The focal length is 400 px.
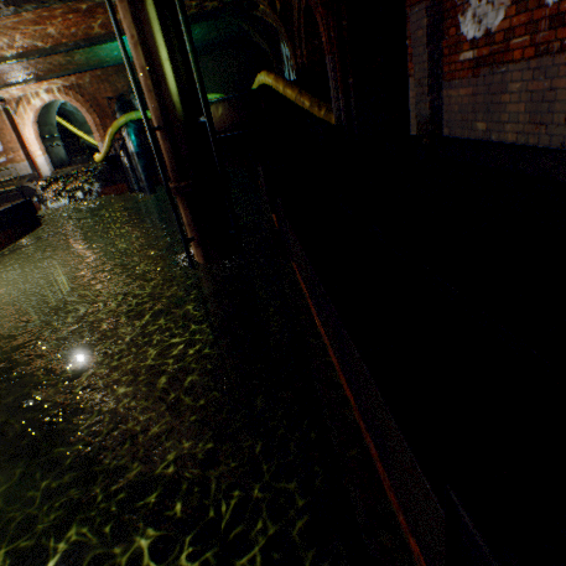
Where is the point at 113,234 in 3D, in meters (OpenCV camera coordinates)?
(-9.84, -2.68, 22.94)

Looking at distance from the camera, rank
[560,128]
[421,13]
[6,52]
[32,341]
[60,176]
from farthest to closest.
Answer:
[60,176], [32,341], [6,52], [421,13], [560,128]

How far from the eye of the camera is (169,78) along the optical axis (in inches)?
281

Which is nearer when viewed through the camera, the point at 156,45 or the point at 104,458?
the point at 156,45

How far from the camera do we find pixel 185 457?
9045 millimetres

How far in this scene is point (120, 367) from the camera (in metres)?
13.3

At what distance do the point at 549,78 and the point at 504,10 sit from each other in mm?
936

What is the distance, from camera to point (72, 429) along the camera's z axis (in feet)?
35.0

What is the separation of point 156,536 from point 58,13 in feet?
43.5

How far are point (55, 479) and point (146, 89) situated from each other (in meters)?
8.91

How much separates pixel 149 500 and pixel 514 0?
959 centimetres

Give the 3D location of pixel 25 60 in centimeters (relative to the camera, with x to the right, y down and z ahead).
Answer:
(-835, -712, 1320)

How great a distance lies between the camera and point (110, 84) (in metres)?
22.2

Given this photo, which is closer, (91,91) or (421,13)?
(421,13)

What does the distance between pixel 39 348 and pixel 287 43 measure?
13875 mm

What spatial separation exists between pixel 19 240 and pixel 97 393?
7.58m

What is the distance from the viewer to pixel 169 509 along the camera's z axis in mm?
7656

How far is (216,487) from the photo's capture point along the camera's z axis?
7948 millimetres

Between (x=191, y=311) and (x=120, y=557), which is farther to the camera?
(x=191, y=311)

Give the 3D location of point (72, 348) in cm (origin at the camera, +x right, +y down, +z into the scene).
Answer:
(-792, 252, 1455)

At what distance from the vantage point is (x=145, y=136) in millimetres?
23332

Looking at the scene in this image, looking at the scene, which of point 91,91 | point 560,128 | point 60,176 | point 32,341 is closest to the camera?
point 560,128

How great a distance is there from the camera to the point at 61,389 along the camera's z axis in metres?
12.3
